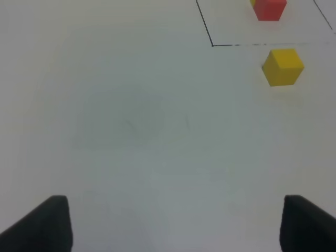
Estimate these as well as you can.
The loose yellow cube at (282, 66) is approximately 2.5 in in width.
The estimated depth of the loose yellow cube at (282, 66) from the camera is 18.1 in.
The depth of the template at (236, 25) is 22.3 in.
From the template at (236, 25) to the loose yellow cube at (282, 66) it is 5.8 in.
